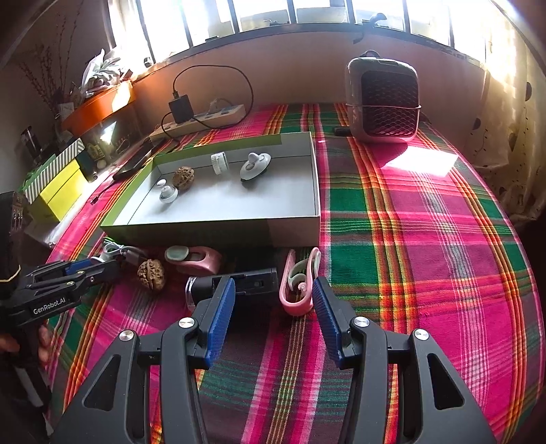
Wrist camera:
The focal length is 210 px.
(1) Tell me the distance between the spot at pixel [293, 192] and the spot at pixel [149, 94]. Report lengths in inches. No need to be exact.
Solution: Approximately 24in
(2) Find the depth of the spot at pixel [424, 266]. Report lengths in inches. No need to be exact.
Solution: Approximately 5in
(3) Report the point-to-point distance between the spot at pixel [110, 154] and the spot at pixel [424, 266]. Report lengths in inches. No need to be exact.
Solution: Approximately 29in
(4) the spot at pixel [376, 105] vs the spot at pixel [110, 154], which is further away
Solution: The spot at pixel [110, 154]
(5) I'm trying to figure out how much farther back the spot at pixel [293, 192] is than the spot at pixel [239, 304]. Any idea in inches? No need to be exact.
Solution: Approximately 3in
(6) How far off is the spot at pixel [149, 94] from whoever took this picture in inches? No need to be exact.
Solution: Approximately 19in
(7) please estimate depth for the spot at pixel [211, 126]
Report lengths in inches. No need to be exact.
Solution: Approximately 17in
